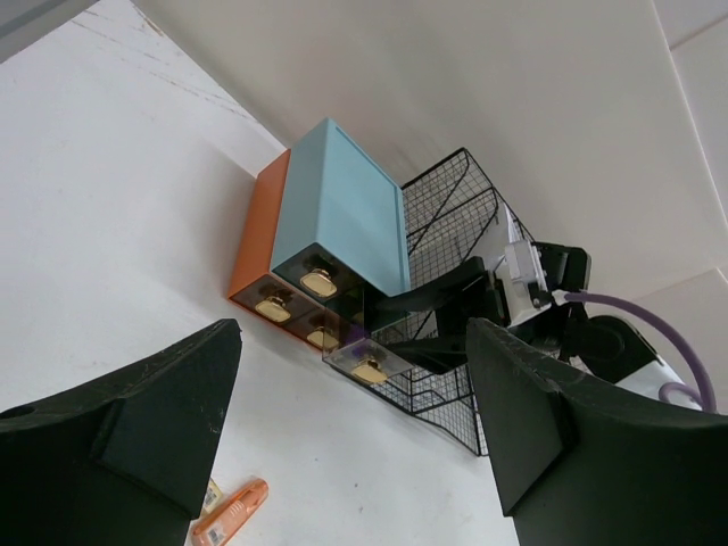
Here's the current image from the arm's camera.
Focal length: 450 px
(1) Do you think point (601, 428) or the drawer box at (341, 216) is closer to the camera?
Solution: point (601, 428)
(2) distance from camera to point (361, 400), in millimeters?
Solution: 619
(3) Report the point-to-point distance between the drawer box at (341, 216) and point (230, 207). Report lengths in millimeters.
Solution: 174
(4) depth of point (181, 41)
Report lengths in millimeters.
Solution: 647
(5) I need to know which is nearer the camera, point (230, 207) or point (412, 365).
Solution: point (412, 365)
